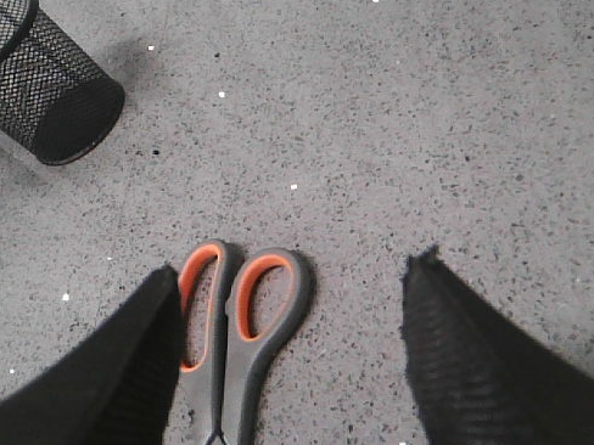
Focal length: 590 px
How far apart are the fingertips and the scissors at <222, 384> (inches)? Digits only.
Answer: 7
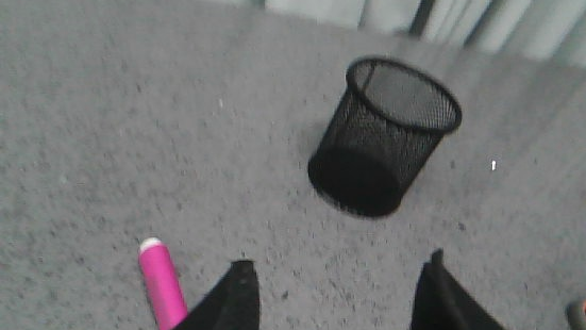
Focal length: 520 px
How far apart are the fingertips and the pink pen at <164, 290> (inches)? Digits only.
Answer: 8
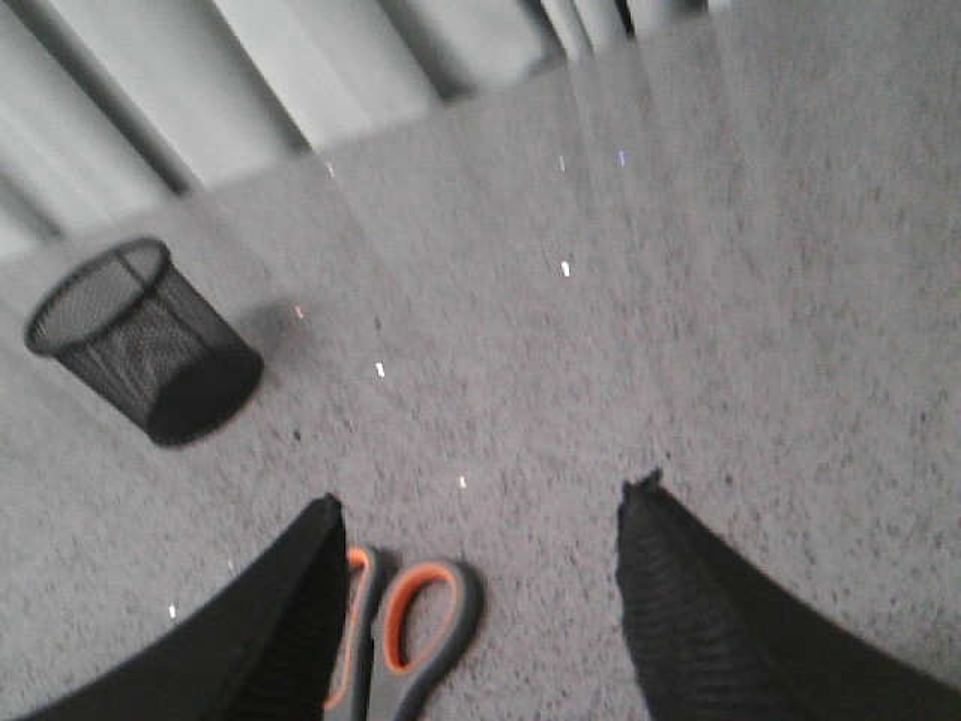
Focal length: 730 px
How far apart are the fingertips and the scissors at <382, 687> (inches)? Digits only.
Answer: 8
